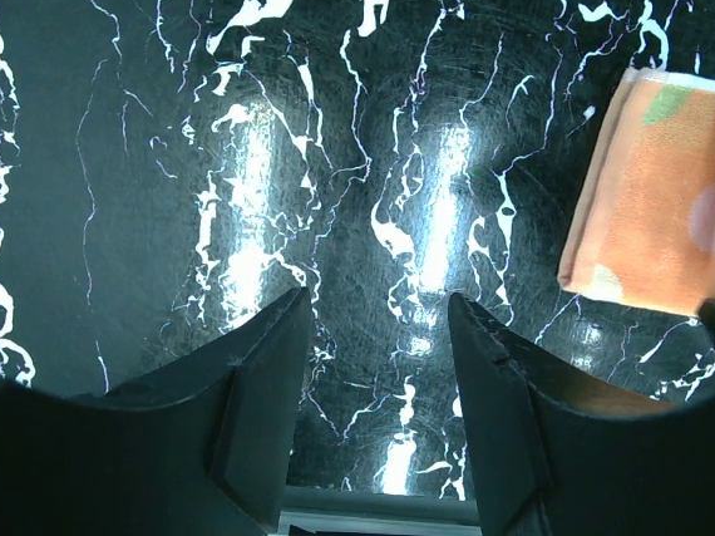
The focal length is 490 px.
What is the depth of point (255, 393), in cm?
8.8
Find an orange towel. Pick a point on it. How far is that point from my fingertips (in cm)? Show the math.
Where the fingertips would meet: at (379, 302), depth ≈ 14.9 cm
Orange towel: at (677, 227), depth ≈ 26.9 cm
Forward = object depth - fingertip depth = 26.9 - 14.9 = 12.0 cm
Right of the fingertips ≈ 16.4 cm
Down from the fingertips ≈ -2.6 cm
Distance = sqrt(forward^2 + right^2 + down^2) = sqrt(12.0^2 + 16.4^2 + (-2.6)^2) = 20.5 cm
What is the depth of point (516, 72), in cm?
24.5
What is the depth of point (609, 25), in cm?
24.1
